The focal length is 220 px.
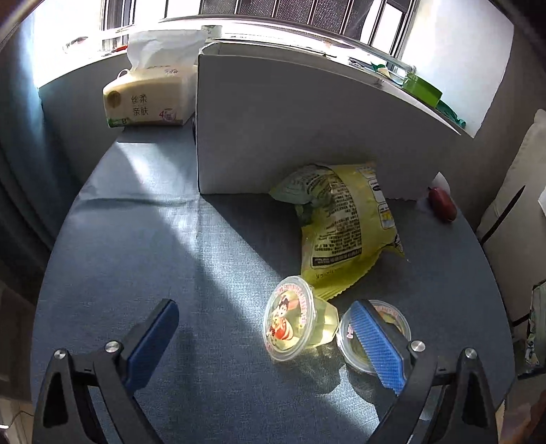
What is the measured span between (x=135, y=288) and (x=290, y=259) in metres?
0.113

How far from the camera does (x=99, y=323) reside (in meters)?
0.096

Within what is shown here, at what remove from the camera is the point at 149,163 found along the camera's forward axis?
7.93 inches

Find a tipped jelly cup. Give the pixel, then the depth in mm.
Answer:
[294,322], 101 mm

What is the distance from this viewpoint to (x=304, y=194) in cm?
15.6

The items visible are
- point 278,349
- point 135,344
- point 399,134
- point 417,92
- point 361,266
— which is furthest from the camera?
point 417,92

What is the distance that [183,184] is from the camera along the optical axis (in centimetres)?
18.8

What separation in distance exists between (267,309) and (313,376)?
0.172 feet

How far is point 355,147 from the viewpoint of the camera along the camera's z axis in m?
0.174

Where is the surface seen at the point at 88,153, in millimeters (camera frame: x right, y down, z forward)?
(-417, -170, 344)

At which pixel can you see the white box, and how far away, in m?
[305, 128], 0.153 m

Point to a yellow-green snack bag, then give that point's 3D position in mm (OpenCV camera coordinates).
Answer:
(344, 230), at (44, 5, 129)

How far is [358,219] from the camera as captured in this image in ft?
0.427

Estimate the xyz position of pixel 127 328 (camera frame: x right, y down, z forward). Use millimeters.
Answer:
(-90, 65, 101)

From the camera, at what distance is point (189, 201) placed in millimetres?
176

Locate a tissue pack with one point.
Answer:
(150, 96)

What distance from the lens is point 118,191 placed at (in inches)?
6.64

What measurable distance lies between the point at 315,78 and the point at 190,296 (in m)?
0.166

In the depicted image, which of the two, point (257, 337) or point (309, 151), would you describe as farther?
point (309, 151)

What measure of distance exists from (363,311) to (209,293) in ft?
0.306

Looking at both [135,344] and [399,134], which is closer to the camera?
[135,344]
